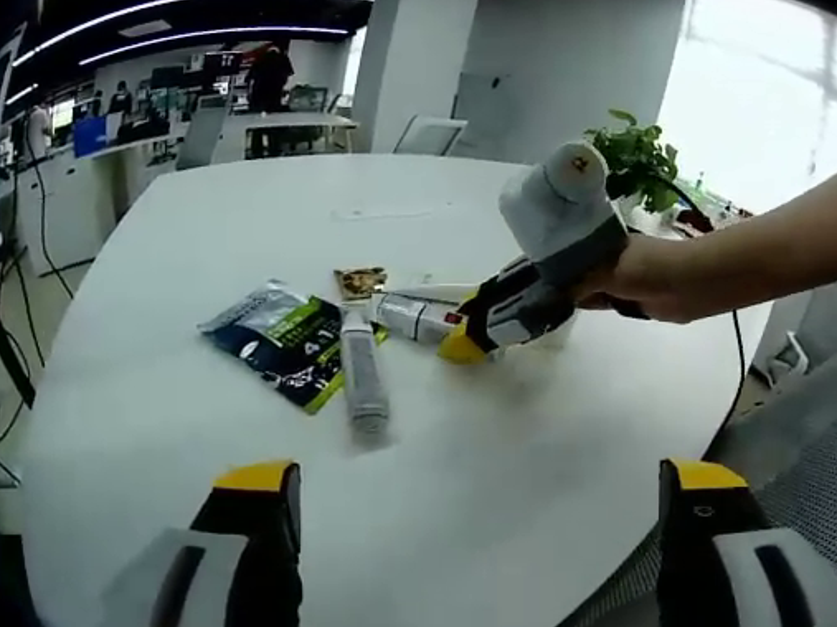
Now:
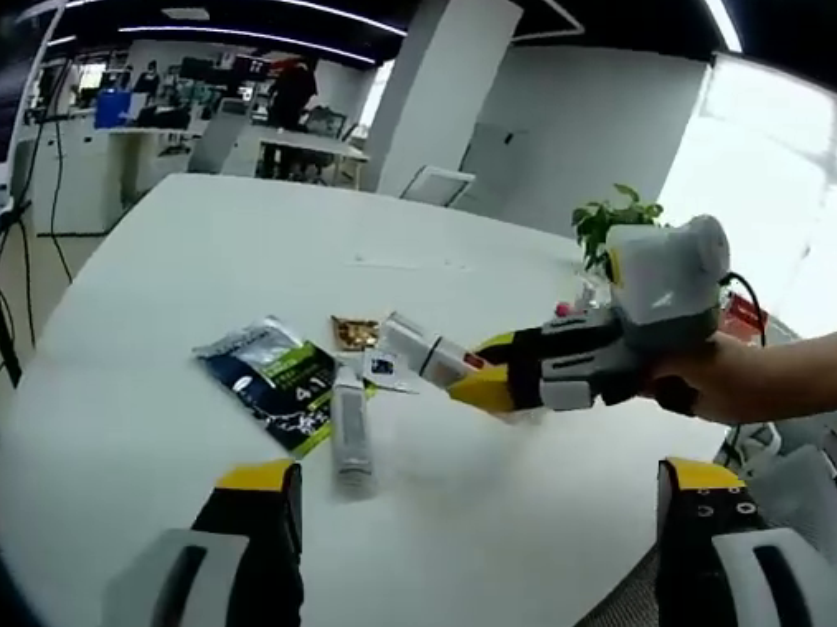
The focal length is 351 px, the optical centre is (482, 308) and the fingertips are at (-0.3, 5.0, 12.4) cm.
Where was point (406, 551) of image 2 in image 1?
[431, 496]
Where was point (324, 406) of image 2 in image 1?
[334, 357]
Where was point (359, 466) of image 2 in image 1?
[373, 410]
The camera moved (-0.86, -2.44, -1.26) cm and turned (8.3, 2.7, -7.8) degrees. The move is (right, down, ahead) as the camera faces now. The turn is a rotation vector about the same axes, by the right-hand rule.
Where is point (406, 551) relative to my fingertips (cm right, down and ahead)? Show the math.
Same point in image 1: (431, 496)
Lens distortion: too large to triangulate
Estimated depth: about 19.4 cm
Right of the camera: about -5.2 cm
Down from the camera: about 16.8 cm
Offset = (right, down, depth) - fingertips = (-5.2, 16.8, 19.4) - (-0.3, 5.0, 12.4) = (-4.9, 11.8, 7.0) cm
Between the fingers? no
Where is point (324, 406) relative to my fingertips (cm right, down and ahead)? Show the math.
Same point in image 1: (334, 357)
Lens distortion: too large to triangulate
Estimated depth: about 28.1 cm
Right of the camera: about -14.0 cm
Down from the camera: about 8.8 cm
Offset = (right, down, depth) - fingertips = (-14.0, 8.8, 28.1) - (-0.3, 5.0, 12.4) = (-13.7, 3.8, 15.7) cm
Between the fingers? no
